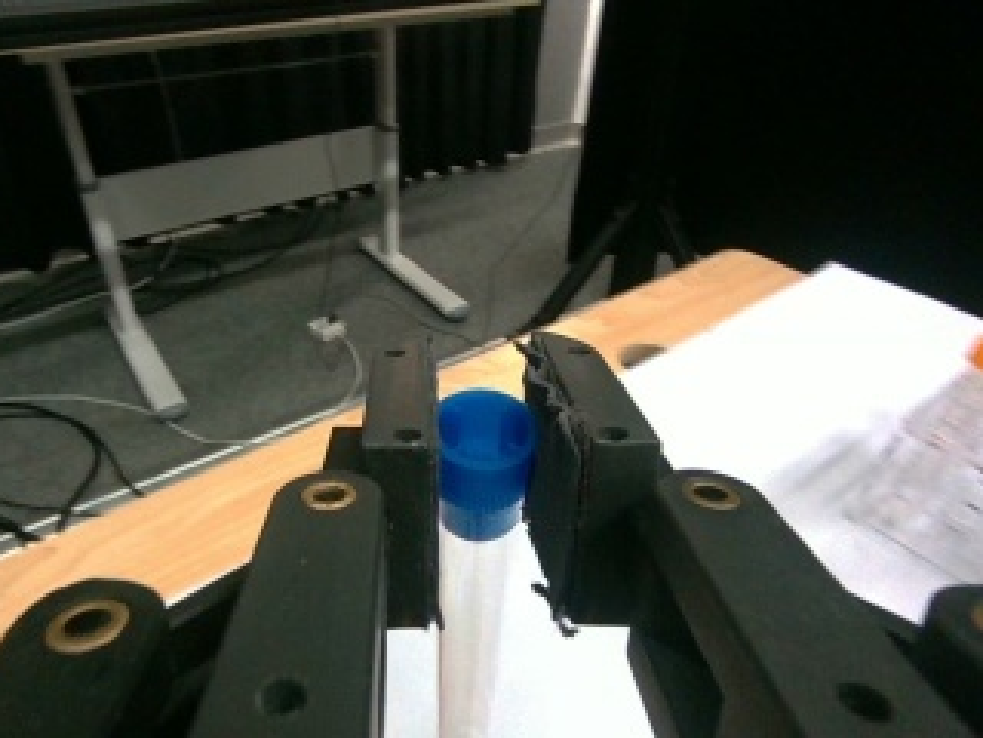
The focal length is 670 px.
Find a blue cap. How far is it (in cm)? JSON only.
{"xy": [486, 425], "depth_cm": 9.4}
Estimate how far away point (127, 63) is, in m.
1.584
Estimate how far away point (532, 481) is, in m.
0.092
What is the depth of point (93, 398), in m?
1.419
